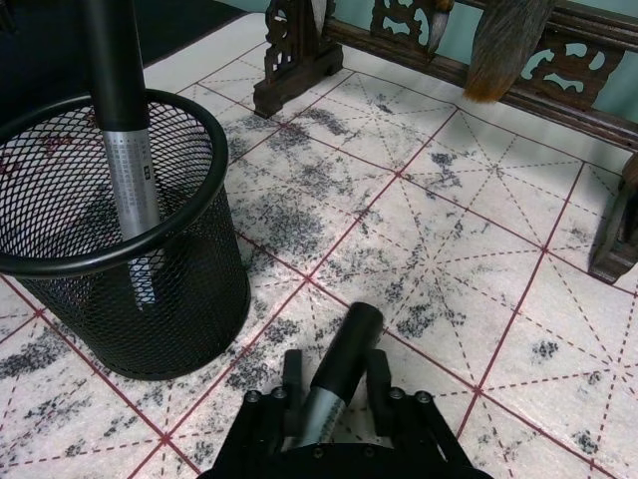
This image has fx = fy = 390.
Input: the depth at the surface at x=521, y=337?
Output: It's about 19.4 centimetres away.
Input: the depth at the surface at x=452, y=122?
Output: It's about 29.9 centimetres away.
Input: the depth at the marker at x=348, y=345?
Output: It's about 17.4 centimetres away.
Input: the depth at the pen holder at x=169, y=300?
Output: It's about 14.1 centimetres away.
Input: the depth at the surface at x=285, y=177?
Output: It's about 26.1 centimetres away.
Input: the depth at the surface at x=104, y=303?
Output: It's about 12.7 centimetres away.
